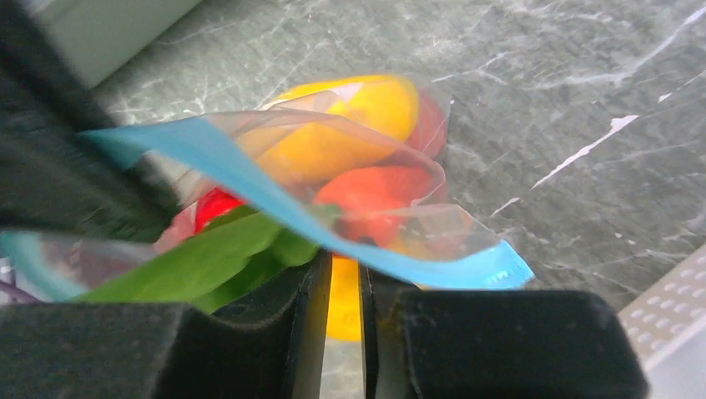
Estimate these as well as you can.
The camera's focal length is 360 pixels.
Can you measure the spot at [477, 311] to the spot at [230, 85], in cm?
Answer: 38.2 cm
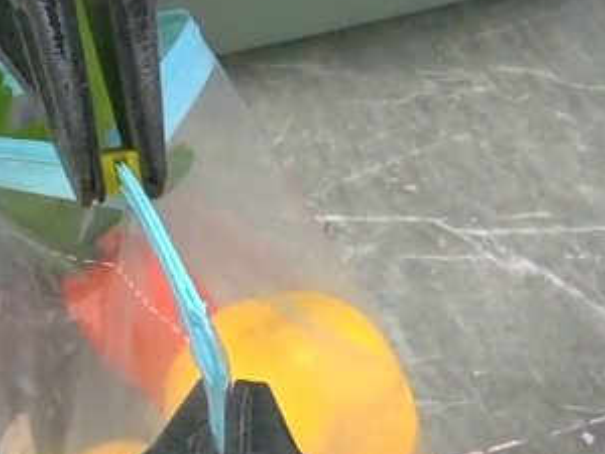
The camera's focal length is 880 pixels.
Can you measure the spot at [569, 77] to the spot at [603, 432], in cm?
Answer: 27.6 cm
